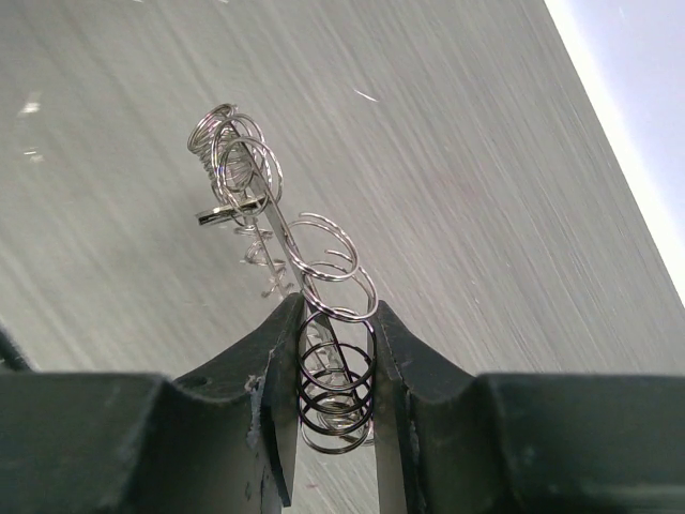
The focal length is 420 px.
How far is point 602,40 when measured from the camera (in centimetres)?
54.7

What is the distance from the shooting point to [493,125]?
505mm

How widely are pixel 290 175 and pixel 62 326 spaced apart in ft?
0.730

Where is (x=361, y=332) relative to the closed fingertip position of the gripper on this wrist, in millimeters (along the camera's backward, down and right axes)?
(-268, 57, 20)

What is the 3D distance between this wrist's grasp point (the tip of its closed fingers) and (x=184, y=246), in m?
0.243

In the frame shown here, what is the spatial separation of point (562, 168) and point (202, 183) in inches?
17.88

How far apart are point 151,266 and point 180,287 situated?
0.094 feet

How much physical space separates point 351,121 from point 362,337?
0.717ft

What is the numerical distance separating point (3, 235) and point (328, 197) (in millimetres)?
259

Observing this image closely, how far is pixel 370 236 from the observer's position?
425 mm

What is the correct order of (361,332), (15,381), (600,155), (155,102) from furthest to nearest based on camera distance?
(600,155) → (361,332) → (155,102) → (15,381)

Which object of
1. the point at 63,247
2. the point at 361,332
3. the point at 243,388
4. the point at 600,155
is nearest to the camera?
the point at 243,388

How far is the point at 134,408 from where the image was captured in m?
0.033

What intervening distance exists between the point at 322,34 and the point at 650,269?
56.6 cm

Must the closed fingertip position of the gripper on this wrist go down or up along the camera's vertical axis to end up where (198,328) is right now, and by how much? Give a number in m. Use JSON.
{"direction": "down", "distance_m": 0.042}

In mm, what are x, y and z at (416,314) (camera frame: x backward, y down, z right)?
(-441, 61, 77)

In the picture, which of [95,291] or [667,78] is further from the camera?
[667,78]

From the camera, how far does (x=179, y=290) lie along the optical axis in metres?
0.348

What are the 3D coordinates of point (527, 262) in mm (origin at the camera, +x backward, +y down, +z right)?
(-512, 8, 224)

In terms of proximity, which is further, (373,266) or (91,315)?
(373,266)

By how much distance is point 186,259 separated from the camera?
0.352m

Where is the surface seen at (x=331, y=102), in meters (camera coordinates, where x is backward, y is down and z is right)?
(-0.418, -0.154, -0.013)

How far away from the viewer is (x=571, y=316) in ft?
1.763

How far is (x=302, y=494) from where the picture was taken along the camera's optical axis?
1.241 feet

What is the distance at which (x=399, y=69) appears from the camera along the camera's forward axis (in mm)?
455

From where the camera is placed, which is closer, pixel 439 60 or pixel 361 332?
pixel 361 332

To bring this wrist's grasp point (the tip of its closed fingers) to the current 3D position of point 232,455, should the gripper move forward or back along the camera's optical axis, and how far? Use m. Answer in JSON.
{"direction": "back", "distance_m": 0.091}
